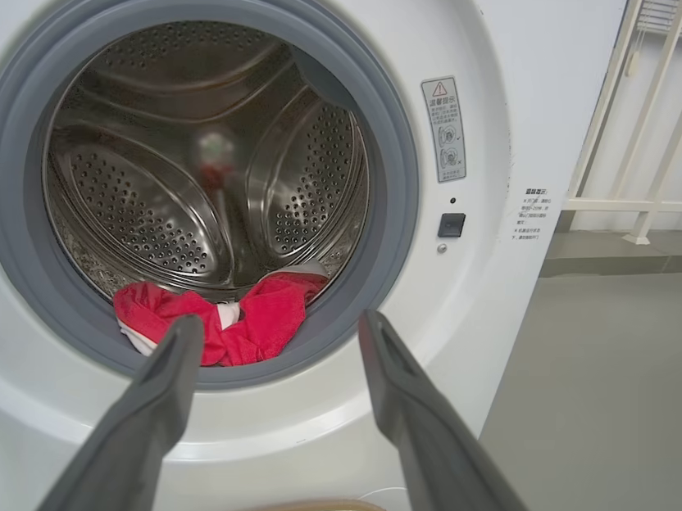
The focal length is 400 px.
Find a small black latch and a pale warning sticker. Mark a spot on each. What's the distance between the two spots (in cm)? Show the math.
Small black latch: pixel (452, 223), depth ~ 34.5 cm
Pale warning sticker: pixel (441, 89), depth ~ 29.3 cm
Gap across the image ~ 9.5 cm
Depth gap = 34.5 - 29.3 = 5.2 cm
Straight-line distance = sqrt(gap across the image**2 + depth gap**2) = sqrt(9.5**2 + 5.2**2) = 10.8 cm
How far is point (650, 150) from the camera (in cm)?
141.9
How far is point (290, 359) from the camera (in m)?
0.380
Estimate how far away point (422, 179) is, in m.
0.325
